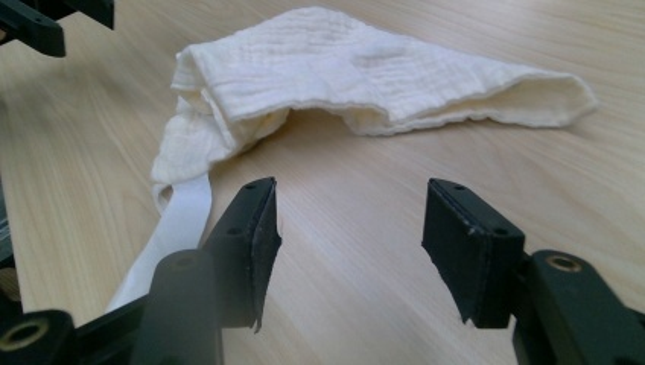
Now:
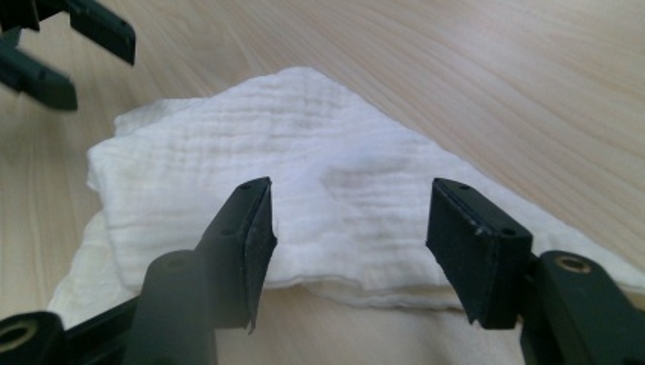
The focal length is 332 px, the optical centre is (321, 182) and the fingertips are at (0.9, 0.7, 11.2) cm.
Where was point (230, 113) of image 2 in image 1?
[278, 30]
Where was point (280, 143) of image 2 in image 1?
[315, 48]
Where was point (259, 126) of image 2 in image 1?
[300, 37]
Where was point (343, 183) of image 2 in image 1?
[364, 64]
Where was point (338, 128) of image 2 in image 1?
[353, 39]
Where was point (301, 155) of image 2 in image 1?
[331, 55]
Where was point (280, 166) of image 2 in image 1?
[318, 61]
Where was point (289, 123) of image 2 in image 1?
[319, 37]
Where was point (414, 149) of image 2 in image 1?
[409, 43]
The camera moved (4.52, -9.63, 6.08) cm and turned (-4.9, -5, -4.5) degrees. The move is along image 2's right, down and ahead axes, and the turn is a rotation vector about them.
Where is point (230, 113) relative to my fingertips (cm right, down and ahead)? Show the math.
Same point in image 1: (278, 30)
Lens distortion: small
Corrected for the turn = (278, 30) rotated by (4.9, 5, 4.5) degrees = (320, -7)
Parallax in y = -7 − 113 = -120 px
Pixels from centre = -7 − 182 = -189 px
Depth = (focal length × move down − pixels from centre × move ahead) ÷ parallax = (332 × (-9.63) − (-189) × 6.08) ÷ (-120) = (-3197.16 − (-1149.12)) ÷ (-120) = -2048.04 ÷ (-120) = 17.1 cm
Right of the camera = (x − centre x) × depth ÷ focal length = (230 − 321) × 17.1 ÷ 332 = -4.7 cm
Down from the camera = (y − centre y) × depth ÷ focal length = (113 − 182) × 17.1 ÷ 332 = -3.6 cm
Offset = (right, down, depth) − fingertips = (-4.7, -3.6, 17.1) − (0.9, 0.7, 11.2) = (-5.6, -4.3, 5.9) cm
Between the fingers? no
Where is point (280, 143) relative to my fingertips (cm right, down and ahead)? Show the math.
Same point in image 1: (315, 48)
Lens distortion: small
Corrected for the turn = (315, 48) rotated by (4.9, 5, 4.5) degrees = (356, 14)
Parallax in y = 14 − 143 = -129 px
Pixels from centre = 14 − 182 = -168 px
Depth = (focal length × move down − pixels from centre × move ahead) ÷ parallax = (332 × (-9.63) − (-168) × 6.08) ÷ (-129) = (-3197.16 − (-1021.44)) ÷ (-129) = -2175.72 ÷ (-129) = 16.9 cm
Right of the camera = (x − centre x) × depth ÷ focal length = (280 − 321) × 16.9 ÷ 332 = -2.1 cm
Down from the camera = (y − centre y) × depth ÷ focal length = (143 − 182) × 16.9 ÷ 332 = -2.0 cm
Offset = (right, down, depth) − fingertips = (-2.1, -2.0, 16.9) − (0.9, 0.7, 11.2) = (-3.0, -2.7, 5.7) cm
Between the fingers? no
